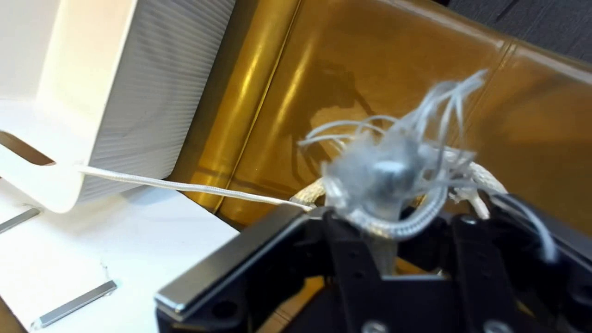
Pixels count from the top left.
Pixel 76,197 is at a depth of 313 mm.
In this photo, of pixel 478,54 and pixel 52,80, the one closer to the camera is pixel 478,54.
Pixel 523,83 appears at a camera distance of 359 mm.
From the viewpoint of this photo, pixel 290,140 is 418 mm away.
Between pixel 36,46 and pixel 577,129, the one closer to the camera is pixel 577,129.
